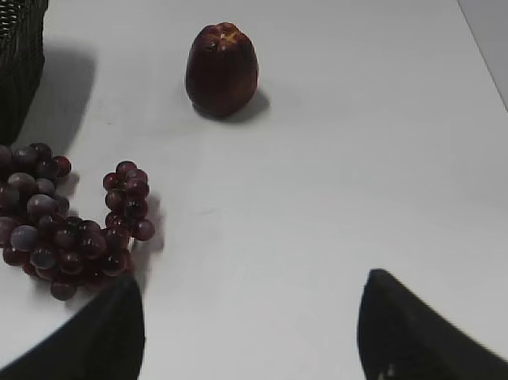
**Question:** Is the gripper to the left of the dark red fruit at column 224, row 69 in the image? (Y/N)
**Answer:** N

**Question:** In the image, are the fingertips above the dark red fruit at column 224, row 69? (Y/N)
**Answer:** N

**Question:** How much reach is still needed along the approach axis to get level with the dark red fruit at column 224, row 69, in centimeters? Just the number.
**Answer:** 31.8

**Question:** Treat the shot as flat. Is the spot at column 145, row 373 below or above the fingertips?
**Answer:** below

